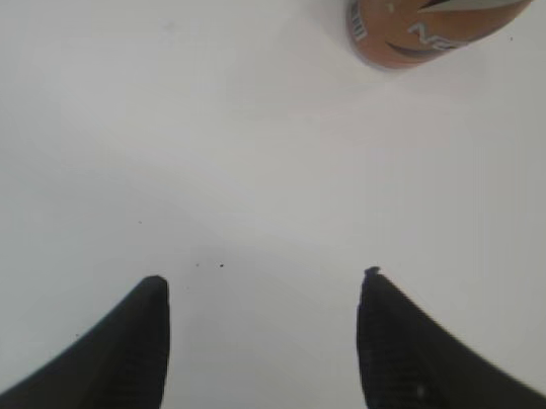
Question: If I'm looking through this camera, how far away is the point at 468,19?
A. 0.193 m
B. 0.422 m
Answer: A.

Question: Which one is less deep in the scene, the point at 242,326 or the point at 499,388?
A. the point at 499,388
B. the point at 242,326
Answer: A.

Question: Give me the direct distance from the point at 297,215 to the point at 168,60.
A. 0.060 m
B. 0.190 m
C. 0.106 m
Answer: C.

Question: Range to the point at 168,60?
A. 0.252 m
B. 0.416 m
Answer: A.

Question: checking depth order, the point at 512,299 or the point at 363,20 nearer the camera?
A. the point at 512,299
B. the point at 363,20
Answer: B.

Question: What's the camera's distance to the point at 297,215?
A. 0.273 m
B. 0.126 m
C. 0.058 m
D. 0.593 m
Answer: A.

